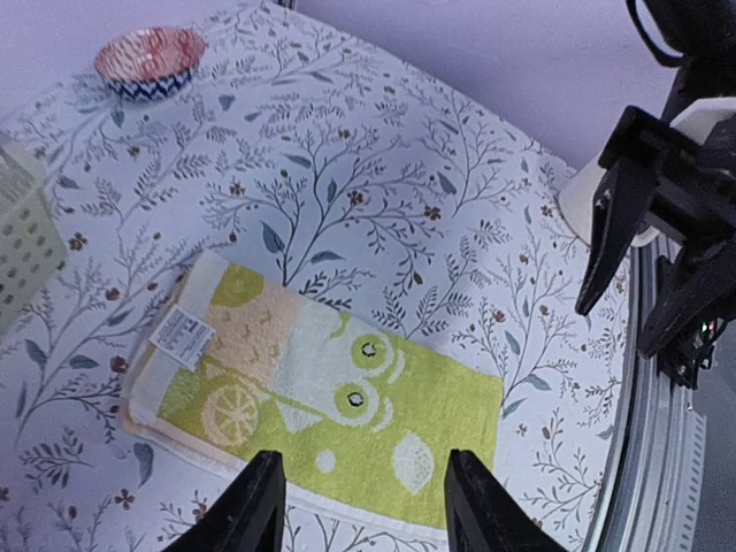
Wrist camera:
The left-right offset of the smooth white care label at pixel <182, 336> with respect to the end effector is 114mm left.
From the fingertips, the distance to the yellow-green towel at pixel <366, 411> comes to 149mm.
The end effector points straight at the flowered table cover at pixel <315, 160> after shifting 48mm left and 26mm up.
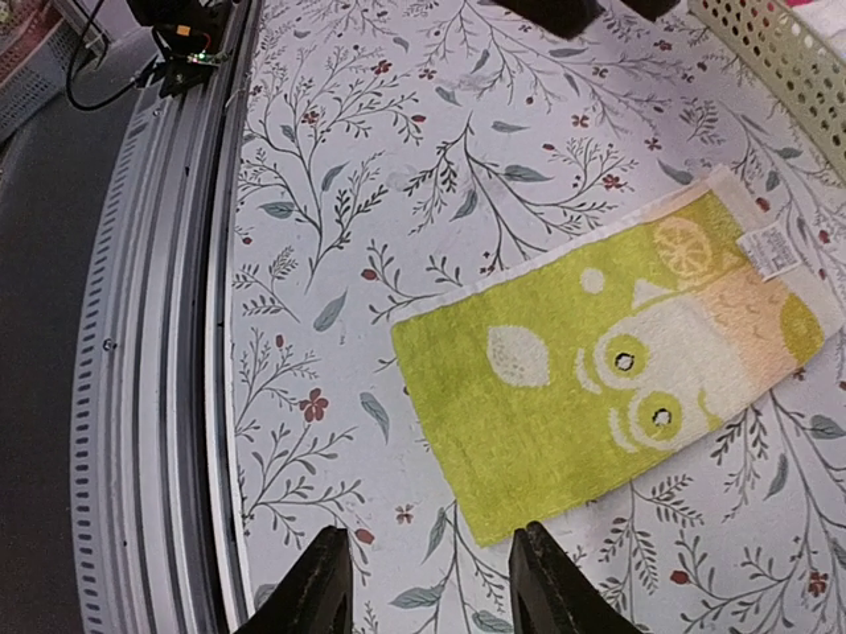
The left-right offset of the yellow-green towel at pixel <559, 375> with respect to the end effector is 67mm right.
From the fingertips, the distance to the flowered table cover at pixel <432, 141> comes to 276mm.
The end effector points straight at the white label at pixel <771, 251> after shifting 200mm right and 32mm up.
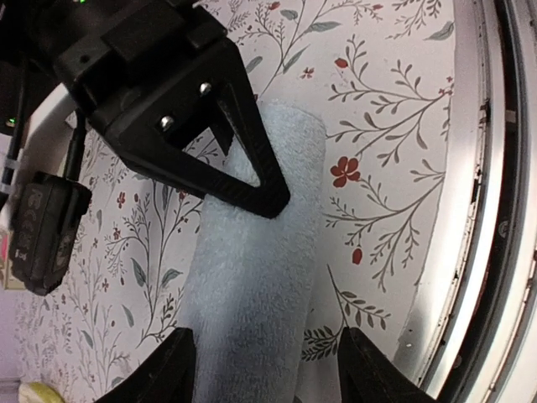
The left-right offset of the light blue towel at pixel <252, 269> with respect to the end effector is 6mm left.
